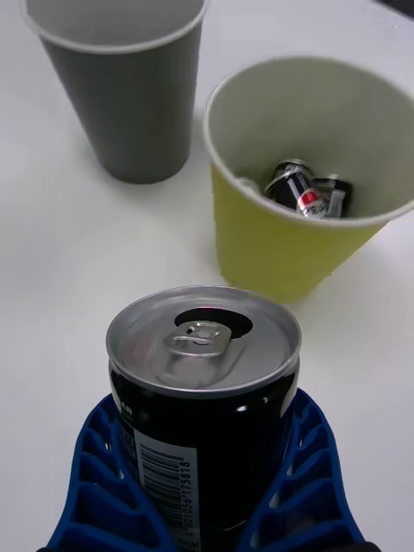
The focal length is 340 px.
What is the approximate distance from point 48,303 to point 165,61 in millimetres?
325

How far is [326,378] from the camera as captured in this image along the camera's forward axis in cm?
42.2

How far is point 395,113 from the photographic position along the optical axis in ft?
1.073

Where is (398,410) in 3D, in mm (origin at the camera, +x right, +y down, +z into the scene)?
(236, 159, 406)

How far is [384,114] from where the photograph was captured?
33.8 centimetres

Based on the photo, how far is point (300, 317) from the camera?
1.494 feet

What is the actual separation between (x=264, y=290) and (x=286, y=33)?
2.103ft

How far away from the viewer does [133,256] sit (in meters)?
0.490

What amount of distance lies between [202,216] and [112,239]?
0.140 meters

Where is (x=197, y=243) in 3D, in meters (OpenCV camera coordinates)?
(-0.009, -0.052, 0.505)

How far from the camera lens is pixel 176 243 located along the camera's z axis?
19.82 inches

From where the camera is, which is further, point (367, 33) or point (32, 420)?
point (367, 33)

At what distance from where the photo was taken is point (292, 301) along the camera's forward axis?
0.457m

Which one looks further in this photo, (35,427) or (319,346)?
(319,346)

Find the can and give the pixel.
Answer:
[204,388]

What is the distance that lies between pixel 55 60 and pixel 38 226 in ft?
0.741

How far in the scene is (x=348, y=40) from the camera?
0.723m

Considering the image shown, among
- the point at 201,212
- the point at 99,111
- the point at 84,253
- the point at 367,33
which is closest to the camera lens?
the point at 99,111
